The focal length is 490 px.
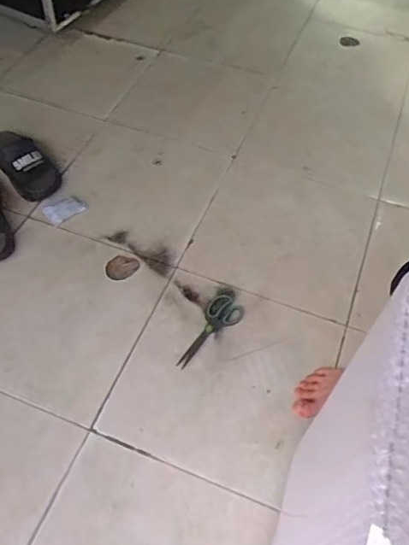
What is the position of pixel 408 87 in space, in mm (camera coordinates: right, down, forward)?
(654, -594, 1547)

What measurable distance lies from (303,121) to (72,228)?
74.8cm

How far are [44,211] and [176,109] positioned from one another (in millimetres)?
541

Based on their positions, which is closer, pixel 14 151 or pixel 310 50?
pixel 14 151

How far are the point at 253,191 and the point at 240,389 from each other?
532 mm

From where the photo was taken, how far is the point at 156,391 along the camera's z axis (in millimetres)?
954

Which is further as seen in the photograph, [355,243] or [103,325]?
[355,243]

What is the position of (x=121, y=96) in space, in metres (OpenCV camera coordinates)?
(-0.253, -0.534, 1.467)

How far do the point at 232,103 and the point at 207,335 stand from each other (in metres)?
0.786

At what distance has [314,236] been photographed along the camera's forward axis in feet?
3.883

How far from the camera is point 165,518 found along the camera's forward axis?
846mm

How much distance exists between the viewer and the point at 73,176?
1263 mm

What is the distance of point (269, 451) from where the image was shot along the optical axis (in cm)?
90.6

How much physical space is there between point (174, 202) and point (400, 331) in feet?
2.910

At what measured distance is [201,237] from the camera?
117.5 centimetres

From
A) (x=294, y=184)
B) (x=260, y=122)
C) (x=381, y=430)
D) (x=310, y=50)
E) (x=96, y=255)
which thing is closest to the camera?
(x=381, y=430)

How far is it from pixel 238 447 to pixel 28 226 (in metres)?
0.694

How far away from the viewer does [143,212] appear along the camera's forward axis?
121.1 cm

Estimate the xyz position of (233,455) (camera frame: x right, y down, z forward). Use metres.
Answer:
(0.053, 0.336, 0.900)

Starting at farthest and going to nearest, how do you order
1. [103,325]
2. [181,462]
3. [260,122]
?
[260,122], [103,325], [181,462]

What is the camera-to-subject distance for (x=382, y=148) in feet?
4.529

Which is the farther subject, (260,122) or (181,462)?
(260,122)

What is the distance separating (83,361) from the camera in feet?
3.267
